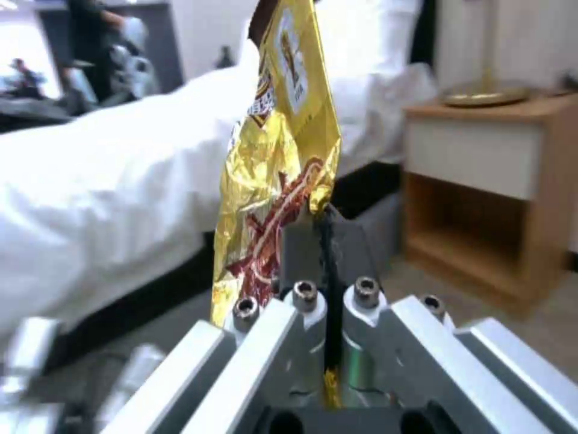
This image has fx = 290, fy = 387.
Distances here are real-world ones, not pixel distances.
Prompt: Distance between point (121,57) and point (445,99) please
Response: 238.6 centimeters.

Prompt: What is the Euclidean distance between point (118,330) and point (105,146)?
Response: 34.4 centimeters.

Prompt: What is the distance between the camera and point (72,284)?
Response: 58.3 centimeters.

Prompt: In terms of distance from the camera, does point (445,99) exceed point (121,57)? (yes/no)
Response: No.

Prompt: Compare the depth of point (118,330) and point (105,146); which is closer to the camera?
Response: Point (105,146).

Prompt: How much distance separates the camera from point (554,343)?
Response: 75.7 centimeters.

